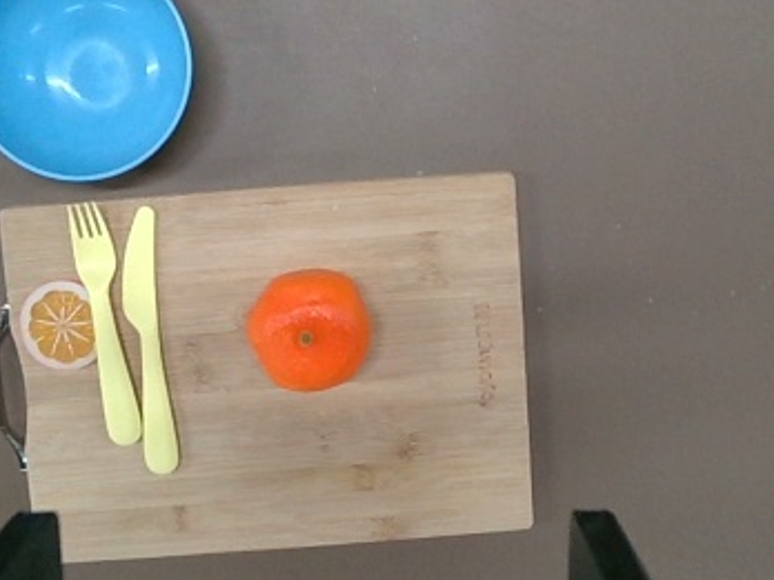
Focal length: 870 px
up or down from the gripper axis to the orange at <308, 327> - Down
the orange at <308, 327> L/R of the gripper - Left
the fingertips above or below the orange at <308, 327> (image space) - Below
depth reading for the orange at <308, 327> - 19.4 in
